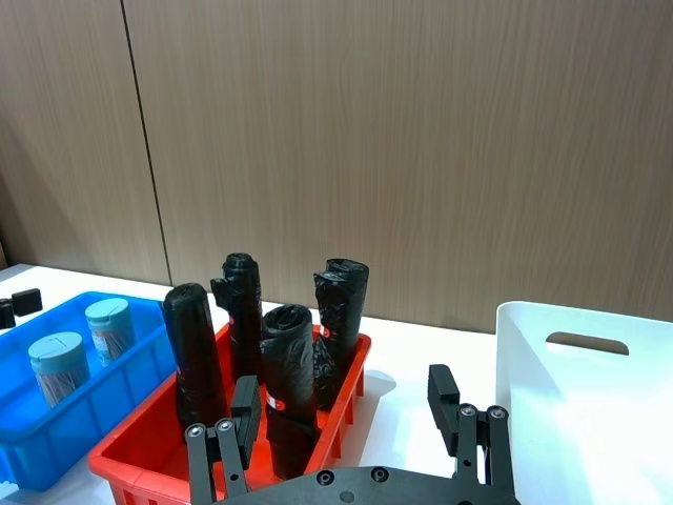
The camera is separated from the white box near x=547, y=421 by 44.5 cm.
As the crow flies, the spot at pixel x=474, y=360 to the white box near x=547, y=421 is 12.2 cm.
Looking through the camera, the spot at pixel x=135, y=91 is about 64.5 cm away.
The distance between the lens and the spot at pixel x=474, y=360 is 55.2 cm.
